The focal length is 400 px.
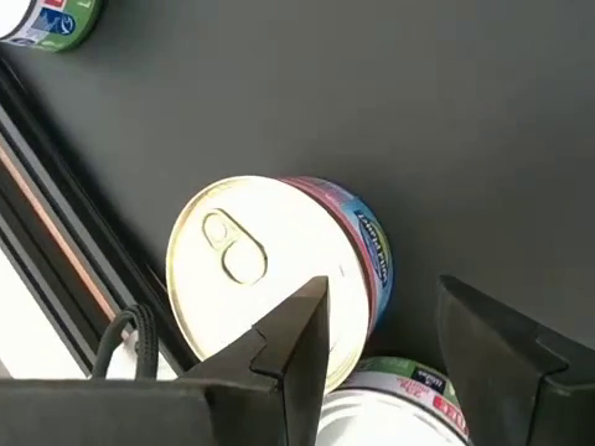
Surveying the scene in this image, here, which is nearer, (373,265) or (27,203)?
(373,265)

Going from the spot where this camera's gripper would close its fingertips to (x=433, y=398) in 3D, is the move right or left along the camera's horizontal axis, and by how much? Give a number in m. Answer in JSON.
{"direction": "right", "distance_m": 0.028}

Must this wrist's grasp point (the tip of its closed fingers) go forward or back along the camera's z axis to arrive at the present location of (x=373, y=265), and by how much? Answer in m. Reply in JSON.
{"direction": "forward", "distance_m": 0.031}

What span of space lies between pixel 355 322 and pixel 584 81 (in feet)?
0.359

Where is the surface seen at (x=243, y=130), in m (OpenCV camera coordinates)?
(-0.024, -0.043, 0.189)

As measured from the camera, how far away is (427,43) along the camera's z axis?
14.4 centimetres

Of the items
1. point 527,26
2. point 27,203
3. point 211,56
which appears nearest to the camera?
point 527,26

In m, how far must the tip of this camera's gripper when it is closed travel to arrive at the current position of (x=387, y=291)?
0.050

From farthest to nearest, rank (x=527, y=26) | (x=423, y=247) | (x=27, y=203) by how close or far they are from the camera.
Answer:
1. (x=27, y=203)
2. (x=423, y=247)
3. (x=527, y=26)

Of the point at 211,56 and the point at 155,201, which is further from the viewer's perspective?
the point at 155,201

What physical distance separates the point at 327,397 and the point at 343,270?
0.180 ft

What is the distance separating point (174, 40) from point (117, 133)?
0.062 meters

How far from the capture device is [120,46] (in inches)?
8.57

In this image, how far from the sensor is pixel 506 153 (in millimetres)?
137

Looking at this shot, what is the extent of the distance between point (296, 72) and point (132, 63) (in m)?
0.097

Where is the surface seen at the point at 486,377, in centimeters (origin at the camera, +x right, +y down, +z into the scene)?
(3.4, 2.8, 6.8)

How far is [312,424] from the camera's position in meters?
0.085

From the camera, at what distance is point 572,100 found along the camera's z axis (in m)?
0.124

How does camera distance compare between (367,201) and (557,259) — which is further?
(367,201)

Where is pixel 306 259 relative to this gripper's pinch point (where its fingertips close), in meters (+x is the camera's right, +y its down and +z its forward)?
(-0.018, -0.008, 0.028)

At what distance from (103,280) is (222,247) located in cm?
11.3

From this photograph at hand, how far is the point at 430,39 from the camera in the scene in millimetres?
143

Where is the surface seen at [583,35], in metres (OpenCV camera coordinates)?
(0.092, -0.061, 0.120)

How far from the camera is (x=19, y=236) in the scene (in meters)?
0.263

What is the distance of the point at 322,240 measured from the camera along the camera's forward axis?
0.132 meters

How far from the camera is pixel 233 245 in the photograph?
14.9 centimetres

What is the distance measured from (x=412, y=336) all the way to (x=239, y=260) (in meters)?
0.079
